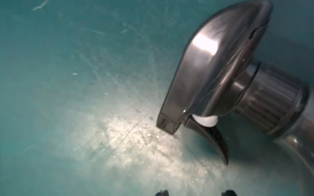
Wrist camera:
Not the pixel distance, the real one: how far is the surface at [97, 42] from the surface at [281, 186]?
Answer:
Somewhere around 170 millimeters.
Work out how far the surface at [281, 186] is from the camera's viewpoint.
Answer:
Around 118 millimeters.
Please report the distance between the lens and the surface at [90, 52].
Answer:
Close to 141 millimeters.
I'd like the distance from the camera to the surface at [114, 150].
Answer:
Estimated at 146 millimeters.
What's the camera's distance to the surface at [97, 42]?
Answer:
138 millimeters from the camera.
